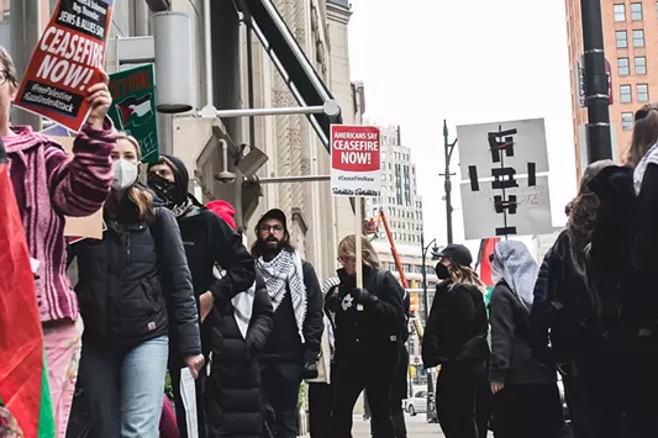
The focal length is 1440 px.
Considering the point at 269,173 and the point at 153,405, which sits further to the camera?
the point at 269,173

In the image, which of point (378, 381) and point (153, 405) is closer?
point (153, 405)

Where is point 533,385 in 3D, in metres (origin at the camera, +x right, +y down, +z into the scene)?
(1.48, 1.20, 10.40)

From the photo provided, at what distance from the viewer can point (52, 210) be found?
18.4 feet

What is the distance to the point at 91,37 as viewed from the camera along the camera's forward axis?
8.13 m

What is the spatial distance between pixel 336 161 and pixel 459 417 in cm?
1020

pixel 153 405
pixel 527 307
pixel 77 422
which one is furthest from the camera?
pixel 527 307

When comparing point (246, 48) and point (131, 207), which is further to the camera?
point (246, 48)

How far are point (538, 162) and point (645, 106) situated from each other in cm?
906

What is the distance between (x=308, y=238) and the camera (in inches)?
1704

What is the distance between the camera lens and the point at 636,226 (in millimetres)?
5485

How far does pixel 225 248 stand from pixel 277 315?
6.23 ft

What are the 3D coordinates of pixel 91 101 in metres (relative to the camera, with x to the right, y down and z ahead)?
(-0.93, -0.46, 5.65)

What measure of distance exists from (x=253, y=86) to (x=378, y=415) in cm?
2167

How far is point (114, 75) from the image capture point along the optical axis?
515 inches

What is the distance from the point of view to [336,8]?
3113 inches

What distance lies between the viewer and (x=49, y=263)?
18.4 feet

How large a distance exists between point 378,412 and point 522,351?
51.5 inches

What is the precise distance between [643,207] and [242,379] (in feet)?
12.7

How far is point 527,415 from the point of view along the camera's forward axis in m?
10.5

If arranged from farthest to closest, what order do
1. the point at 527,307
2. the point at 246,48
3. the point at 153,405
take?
the point at 246,48, the point at 527,307, the point at 153,405

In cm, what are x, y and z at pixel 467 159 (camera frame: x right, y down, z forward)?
(152, -65, 1577)

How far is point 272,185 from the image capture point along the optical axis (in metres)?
38.1
